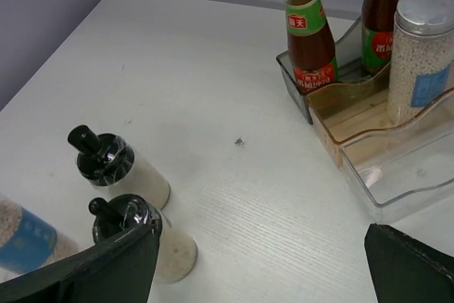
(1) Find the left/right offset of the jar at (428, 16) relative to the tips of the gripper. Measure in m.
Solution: Roughly 0.144 metres to the right.
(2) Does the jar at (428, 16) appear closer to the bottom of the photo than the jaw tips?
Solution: No.
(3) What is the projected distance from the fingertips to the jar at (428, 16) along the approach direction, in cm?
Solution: About 23.2 centimetres, forward only.
